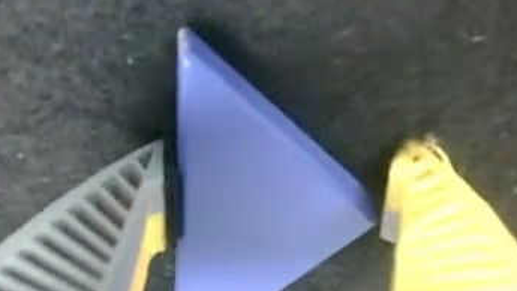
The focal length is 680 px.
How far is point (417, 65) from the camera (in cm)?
10.0
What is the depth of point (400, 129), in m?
0.106
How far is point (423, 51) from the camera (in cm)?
9.9
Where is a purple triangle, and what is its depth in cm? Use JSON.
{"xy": [248, 209], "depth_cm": 10.9}
